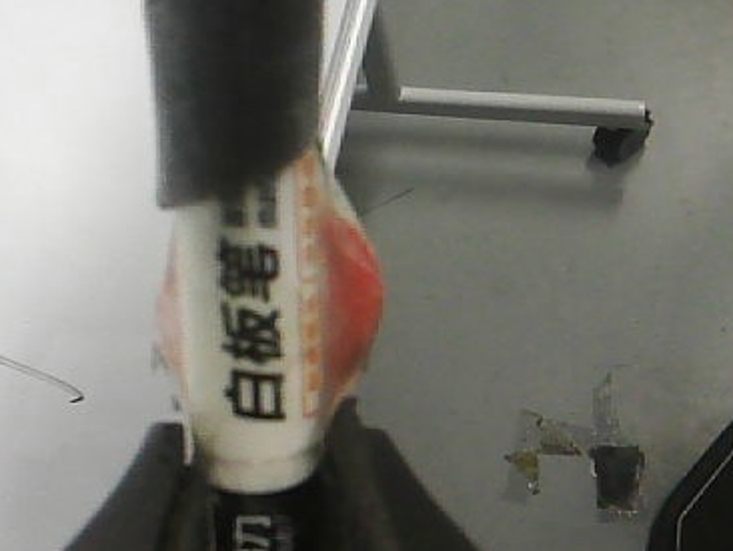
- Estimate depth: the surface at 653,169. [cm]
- roughly 124.9 cm
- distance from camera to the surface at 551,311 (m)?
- roughly 1.187 m
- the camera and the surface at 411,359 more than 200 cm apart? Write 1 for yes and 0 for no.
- 0
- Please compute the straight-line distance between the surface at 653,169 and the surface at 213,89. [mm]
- roughly 1210 mm
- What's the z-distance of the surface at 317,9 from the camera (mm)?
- roughly 103 mm
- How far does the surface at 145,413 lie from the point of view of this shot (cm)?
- roughly 38.2 cm
